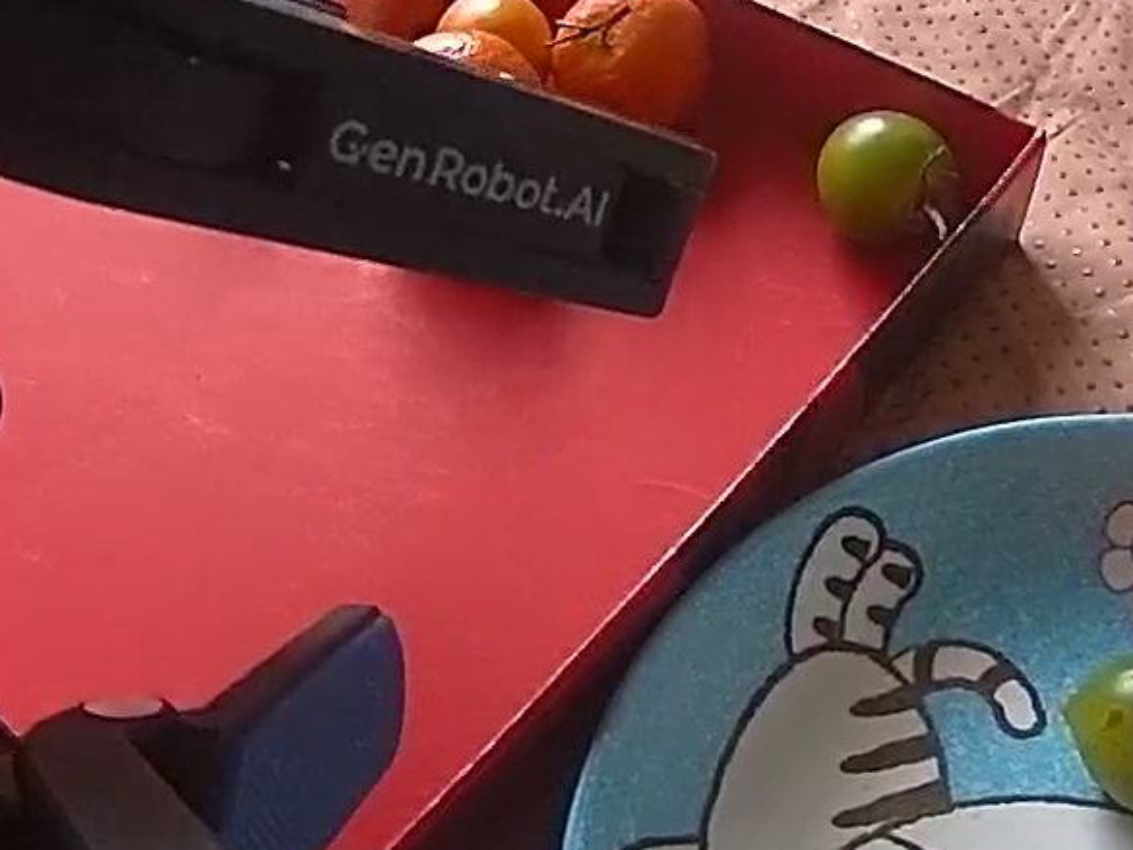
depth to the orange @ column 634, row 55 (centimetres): 33.9
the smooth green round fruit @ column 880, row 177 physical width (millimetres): 31
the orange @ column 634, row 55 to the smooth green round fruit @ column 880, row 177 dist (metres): 0.067
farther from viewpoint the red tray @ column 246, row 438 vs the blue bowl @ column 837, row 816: red tray
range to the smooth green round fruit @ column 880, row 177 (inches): 12.6
